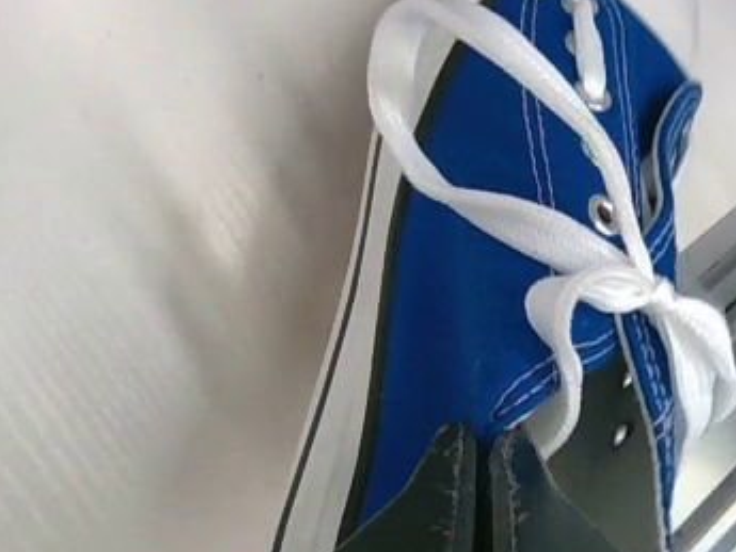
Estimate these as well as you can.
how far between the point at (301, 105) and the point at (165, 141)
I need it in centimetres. Approx. 4.2 centimetres.
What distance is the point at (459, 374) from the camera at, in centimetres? Approx. 14.1 centimetres.
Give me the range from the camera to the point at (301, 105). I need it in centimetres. Approx. 25.7 centimetres.
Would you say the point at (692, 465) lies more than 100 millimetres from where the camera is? Yep.
